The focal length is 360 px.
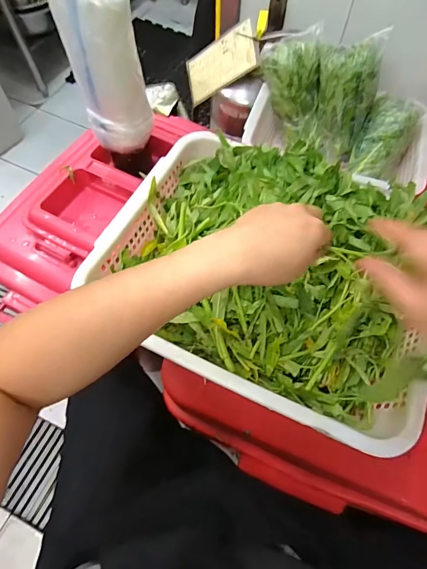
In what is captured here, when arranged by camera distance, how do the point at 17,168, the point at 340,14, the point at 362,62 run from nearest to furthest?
the point at 362,62
the point at 340,14
the point at 17,168

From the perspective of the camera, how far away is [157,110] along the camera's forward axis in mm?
1063

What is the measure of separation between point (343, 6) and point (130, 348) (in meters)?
0.709

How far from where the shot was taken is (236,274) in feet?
0.890

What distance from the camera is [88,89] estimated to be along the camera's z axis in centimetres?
49.9

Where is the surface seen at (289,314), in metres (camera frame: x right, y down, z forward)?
(0.100, 0.039, 0.464)

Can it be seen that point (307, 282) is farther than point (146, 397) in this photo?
No

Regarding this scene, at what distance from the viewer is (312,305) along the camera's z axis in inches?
18.13

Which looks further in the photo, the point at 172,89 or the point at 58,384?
the point at 172,89

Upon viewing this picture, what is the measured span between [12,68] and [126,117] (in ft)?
4.865

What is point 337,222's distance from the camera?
17.81 inches

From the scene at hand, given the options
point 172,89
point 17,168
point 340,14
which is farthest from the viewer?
point 17,168

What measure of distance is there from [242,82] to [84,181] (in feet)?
1.275

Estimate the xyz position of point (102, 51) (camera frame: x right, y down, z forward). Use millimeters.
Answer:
(-138, -290, 441)

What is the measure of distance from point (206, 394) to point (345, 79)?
1.799ft

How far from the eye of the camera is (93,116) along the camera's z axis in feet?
1.777

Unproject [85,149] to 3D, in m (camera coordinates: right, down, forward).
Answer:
(-0.231, -0.246, 0.653)

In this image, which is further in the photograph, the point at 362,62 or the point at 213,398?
the point at 362,62

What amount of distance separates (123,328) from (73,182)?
0.442 metres

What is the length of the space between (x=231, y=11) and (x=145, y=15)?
1434mm

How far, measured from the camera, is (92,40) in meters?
0.435

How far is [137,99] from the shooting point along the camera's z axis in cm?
51.7

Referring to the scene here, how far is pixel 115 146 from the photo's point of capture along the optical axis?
566 mm
